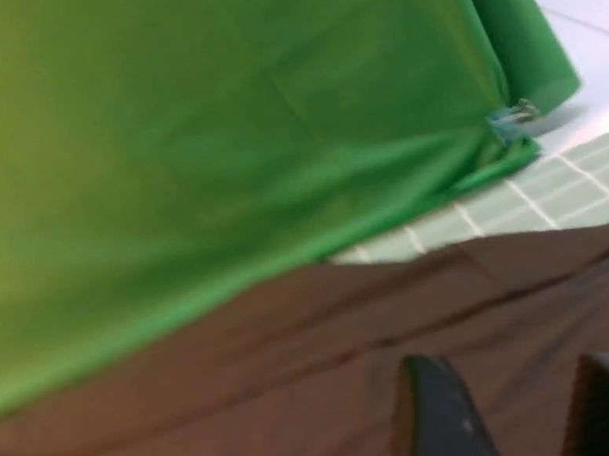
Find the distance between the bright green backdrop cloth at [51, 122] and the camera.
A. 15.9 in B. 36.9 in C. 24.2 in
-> C.
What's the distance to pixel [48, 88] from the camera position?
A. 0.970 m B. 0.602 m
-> B.
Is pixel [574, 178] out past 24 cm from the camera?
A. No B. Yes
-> B.
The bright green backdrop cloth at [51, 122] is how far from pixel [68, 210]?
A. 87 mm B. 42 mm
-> A.
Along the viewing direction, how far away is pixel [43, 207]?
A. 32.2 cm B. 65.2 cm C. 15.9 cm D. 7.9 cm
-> B.
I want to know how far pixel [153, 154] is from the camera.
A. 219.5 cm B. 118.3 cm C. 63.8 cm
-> C.
